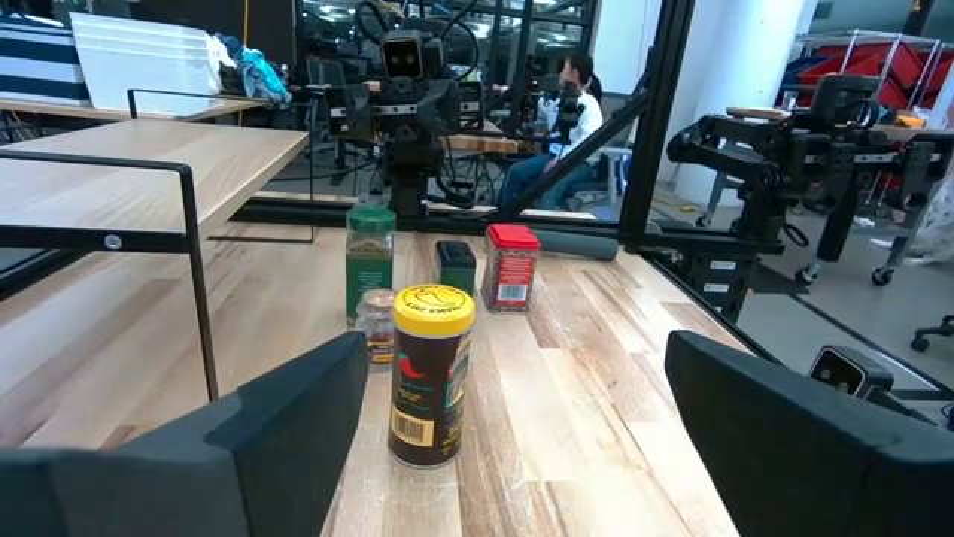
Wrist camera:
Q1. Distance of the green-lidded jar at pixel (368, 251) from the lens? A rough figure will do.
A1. Estimated at 44 cm.

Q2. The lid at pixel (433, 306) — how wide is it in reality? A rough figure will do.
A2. Around 5 cm across.

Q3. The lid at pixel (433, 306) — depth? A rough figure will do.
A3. Roughly 28 cm from the viewpoint.

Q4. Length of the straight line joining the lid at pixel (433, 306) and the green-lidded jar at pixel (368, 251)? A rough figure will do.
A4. My estimate is 18 cm.

